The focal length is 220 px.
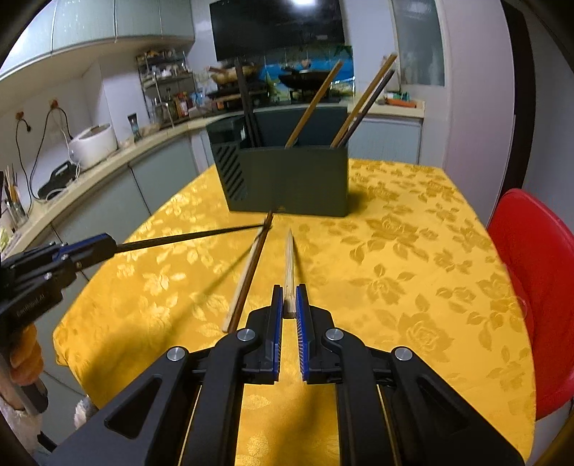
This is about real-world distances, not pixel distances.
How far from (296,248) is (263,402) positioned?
0.642 ft

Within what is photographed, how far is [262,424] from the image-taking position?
0.128 m

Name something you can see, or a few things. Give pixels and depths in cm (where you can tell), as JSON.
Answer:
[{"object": "light chopstick", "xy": [240, 287], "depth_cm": 24.8}, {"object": "brown chopstick", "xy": [252, 272], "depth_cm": 27.0}, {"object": "red chair", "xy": [531, 272]}, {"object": "kitchen counter", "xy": [105, 167], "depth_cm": 61.0}, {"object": "rice cooker", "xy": [93, 146]}, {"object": "pale wooden chopstick", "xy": [289, 265]}]

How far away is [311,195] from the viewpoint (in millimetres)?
330

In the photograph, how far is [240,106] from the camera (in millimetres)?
1133

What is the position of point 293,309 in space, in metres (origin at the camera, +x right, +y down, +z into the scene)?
(0.004, 0.042, 0.117)

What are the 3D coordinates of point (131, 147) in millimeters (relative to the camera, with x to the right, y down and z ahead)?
(-790, -443, 867)

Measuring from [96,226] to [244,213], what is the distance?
2.211 feet

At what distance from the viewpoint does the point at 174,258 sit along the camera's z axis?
30.7 centimetres

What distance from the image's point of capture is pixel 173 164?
39.45 inches

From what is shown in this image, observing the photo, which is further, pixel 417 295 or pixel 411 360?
pixel 417 295

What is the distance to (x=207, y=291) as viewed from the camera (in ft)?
0.825

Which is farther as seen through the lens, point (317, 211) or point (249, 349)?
point (317, 211)

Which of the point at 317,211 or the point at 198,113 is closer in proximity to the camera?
the point at 317,211

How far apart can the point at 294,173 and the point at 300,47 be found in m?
1.372

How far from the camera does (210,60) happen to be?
3.985ft

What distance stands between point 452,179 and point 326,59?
1098 millimetres

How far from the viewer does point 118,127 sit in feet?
3.023
